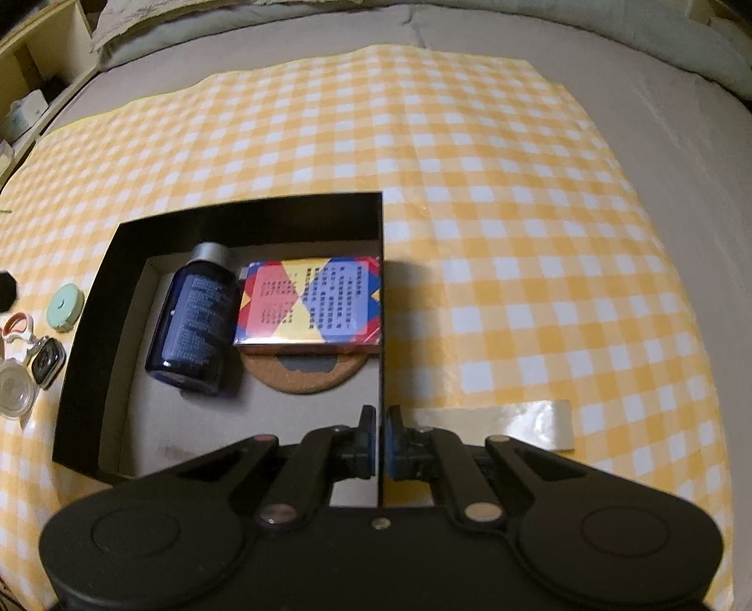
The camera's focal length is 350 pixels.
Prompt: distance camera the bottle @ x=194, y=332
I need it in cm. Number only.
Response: 18.3

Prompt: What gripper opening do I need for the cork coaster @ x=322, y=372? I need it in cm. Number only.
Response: 2.4

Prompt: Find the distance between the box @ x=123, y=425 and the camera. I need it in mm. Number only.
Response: 202

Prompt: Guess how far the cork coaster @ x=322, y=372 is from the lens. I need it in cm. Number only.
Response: 21.3

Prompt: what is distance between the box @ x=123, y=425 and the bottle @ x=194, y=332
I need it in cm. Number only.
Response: 11.3

